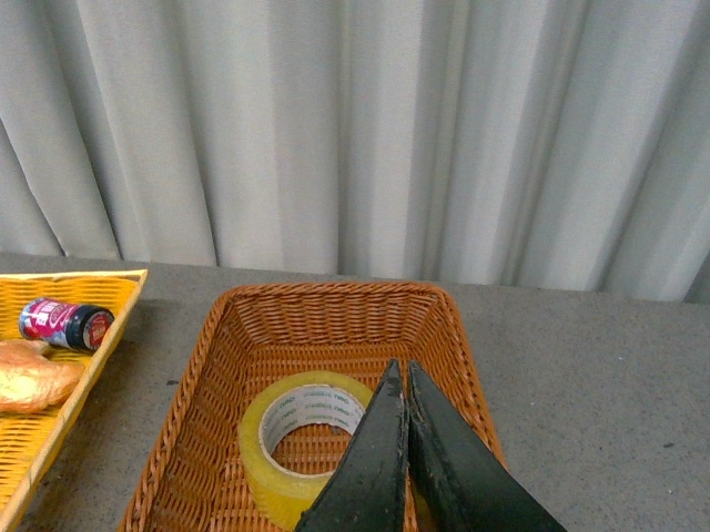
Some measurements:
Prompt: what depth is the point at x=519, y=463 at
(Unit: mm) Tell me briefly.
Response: From the lens, the point at x=519, y=463 is about 371 mm away.

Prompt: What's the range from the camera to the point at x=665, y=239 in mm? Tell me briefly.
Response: The estimated depth of the point at x=665, y=239 from the camera is 563 mm.

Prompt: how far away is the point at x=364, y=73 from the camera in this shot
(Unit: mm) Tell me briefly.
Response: In this image, the depth of the point at x=364, y=73 is roughly 482 mm.

